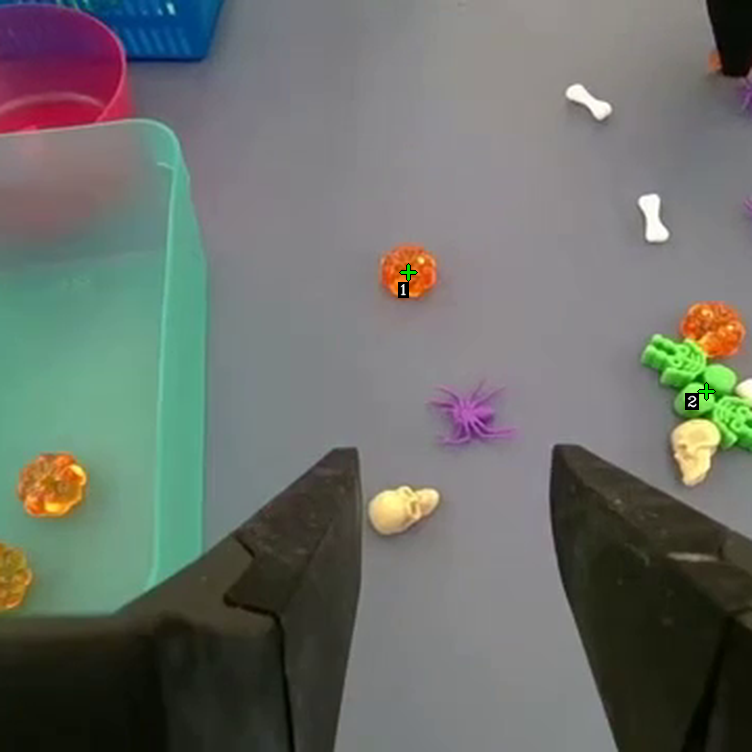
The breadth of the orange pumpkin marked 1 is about 0.9 inches.
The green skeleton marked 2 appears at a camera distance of 9.9 inches.
